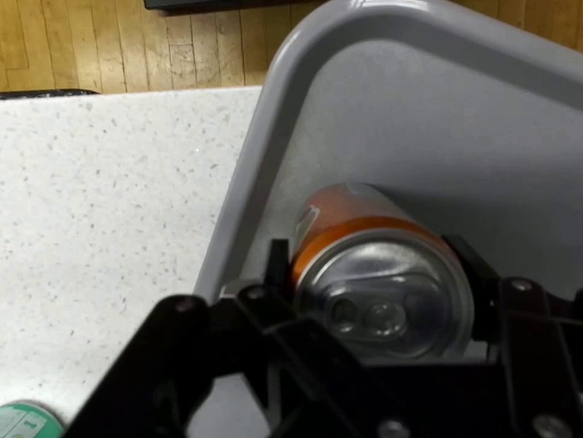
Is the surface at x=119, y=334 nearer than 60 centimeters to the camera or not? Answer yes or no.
yes
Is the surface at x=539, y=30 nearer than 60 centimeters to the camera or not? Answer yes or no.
no
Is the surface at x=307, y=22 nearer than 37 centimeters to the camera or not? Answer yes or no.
yes
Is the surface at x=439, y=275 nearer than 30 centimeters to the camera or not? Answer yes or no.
yes
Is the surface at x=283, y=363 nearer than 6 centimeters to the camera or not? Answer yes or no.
no
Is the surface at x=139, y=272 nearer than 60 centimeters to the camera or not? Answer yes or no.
yes
